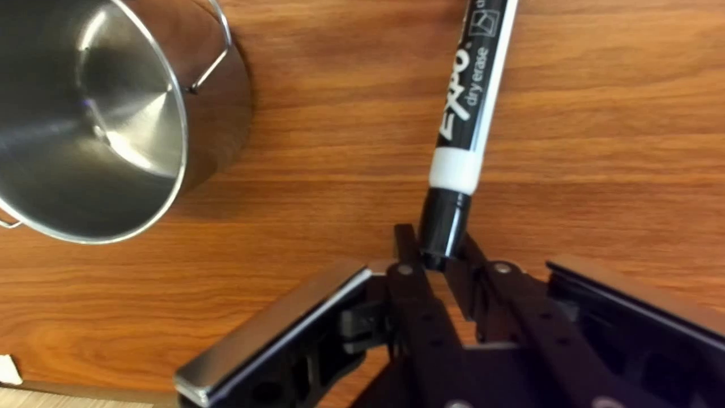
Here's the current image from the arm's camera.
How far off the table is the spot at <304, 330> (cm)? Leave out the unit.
11.6

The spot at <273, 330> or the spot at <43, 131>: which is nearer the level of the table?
spot at <43, 131>

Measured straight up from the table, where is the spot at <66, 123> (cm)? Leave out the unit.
2.3

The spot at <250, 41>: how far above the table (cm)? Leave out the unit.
0.0

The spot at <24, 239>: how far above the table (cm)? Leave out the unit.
0.0

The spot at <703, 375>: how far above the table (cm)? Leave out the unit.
11.5

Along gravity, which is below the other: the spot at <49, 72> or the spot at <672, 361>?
spot at <49, 72>

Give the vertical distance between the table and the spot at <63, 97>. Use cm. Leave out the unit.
1.9

